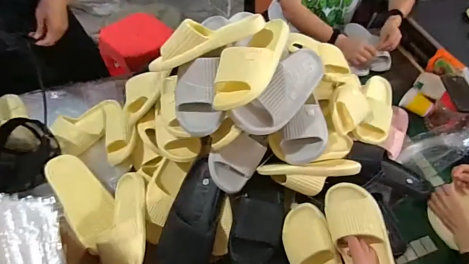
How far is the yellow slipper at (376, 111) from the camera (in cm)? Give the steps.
Edges: (380, 76), (366, 143)
Physical span across the view ≈ 20.1 cm
Span in the image = √((380 - 366)² + (143 - 76)²) = 68 px
Focal length ≈ 320 px
Distance from the camera = focal length × physical span / span in the image = 320 × 20.1 / 68 = 94.6 cm
